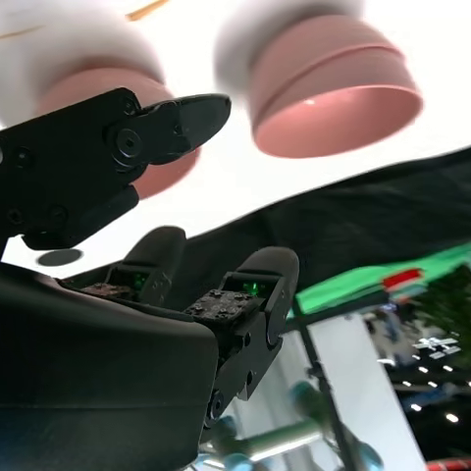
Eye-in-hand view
The estimated width of the pink bowl at column 326, row 82 is 107 millimeters.
The scene depth at the pink bowl at column 326, row 82 is 233 millimeters.
